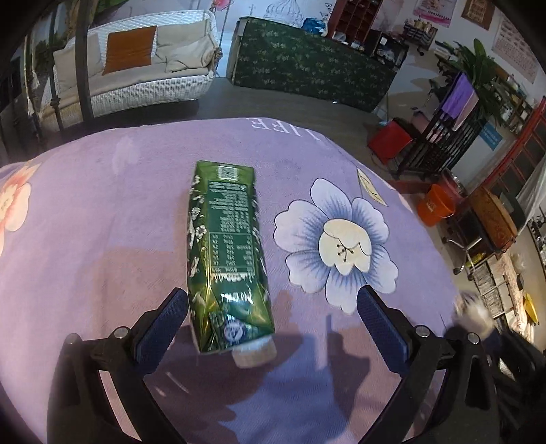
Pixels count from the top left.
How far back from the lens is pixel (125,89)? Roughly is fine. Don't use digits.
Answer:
six hundred eighty-nine millimetres
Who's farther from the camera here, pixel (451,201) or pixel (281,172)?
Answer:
pixel (451,201)
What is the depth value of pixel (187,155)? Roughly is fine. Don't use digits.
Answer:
two hundred three millimetres
